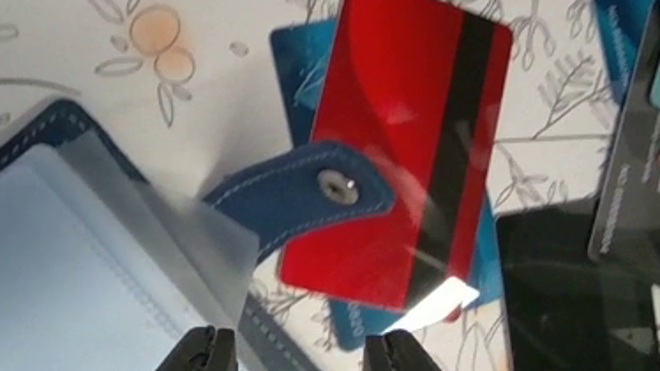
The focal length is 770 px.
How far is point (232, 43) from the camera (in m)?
0.193
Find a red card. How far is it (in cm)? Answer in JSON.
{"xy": [419, 62], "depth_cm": 21.0}
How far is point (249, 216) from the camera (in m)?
0.183
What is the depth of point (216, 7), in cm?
19.3
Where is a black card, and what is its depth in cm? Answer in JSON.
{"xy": [579, 308], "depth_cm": 22.1}
